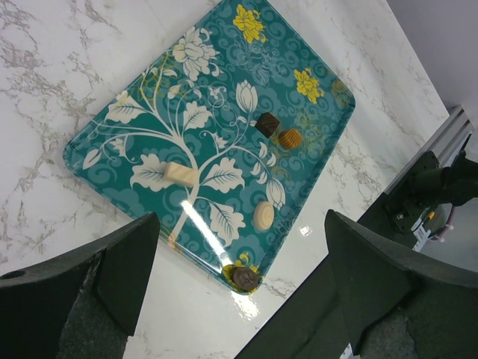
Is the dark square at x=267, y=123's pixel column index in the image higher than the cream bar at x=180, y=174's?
Yes
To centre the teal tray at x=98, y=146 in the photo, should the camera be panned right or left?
Left
